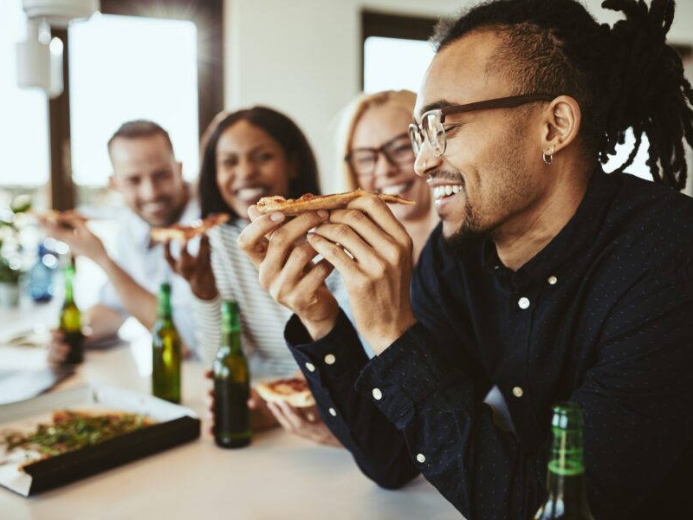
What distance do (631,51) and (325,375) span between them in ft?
2.84

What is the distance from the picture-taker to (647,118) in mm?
1305

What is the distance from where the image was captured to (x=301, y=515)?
1024mm

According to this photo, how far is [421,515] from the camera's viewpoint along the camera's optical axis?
3.46 feet

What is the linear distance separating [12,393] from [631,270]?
1.47 metres

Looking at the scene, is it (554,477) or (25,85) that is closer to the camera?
(554,477)

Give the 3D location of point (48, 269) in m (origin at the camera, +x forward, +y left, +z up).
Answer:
(3.41, 1.63, -0.05)

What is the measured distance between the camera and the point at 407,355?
3.34ft

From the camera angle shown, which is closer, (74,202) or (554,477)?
(554,477)

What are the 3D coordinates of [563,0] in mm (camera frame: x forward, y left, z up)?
(1277, -436, 521)

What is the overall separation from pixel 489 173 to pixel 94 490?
92cm

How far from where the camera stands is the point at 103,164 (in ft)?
16.6

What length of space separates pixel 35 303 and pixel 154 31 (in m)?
2.72

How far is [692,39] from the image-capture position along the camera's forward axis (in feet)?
21.0

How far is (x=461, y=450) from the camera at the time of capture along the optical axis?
37.9 inches

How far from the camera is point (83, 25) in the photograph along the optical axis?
4.82m

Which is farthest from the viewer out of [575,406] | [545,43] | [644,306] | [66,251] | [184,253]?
[66,251]

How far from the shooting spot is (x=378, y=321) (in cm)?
103

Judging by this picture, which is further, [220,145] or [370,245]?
[220,145]

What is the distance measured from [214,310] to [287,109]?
3.51 metres

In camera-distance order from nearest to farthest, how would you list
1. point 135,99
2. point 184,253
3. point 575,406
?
point 575,406
point 184,253
point 135,99

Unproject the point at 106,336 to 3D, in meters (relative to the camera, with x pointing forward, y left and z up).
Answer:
(2.26, 0.87, -0.28)

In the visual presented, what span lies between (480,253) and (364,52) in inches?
178
